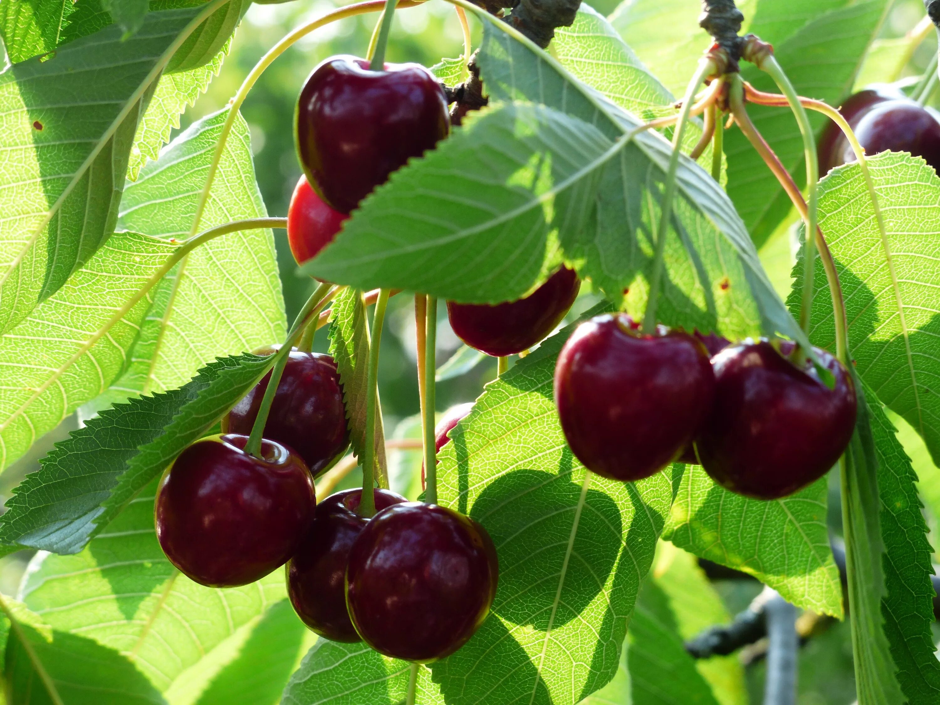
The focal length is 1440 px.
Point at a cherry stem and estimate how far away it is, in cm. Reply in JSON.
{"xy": [812, 183], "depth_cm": 20.3}
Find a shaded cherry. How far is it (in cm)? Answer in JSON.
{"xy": [630, 395], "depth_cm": 17.8}
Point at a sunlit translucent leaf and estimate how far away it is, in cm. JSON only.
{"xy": [209, 274], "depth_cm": 27.7}
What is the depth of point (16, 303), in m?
0.227
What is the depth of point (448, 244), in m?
0.168
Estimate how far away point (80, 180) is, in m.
0.227
